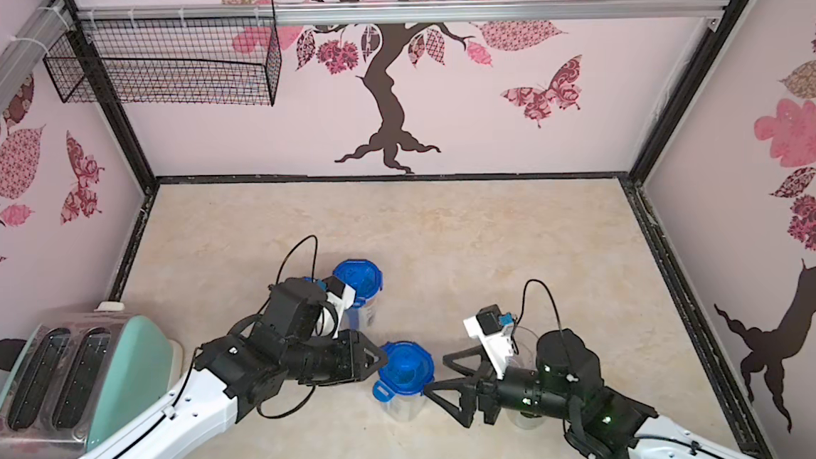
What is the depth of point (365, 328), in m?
0.950
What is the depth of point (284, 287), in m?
0.608
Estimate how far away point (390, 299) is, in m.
1.028
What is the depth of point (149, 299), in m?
1.034
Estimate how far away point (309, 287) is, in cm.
63.9
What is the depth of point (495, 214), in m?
1.168
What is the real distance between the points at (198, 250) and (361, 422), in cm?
50.6
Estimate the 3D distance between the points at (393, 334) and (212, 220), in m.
0.498
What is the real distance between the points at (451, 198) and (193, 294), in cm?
60.4
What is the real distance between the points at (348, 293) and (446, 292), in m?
0.345
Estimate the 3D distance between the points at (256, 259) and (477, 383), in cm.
58.1
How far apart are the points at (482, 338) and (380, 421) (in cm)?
28.7
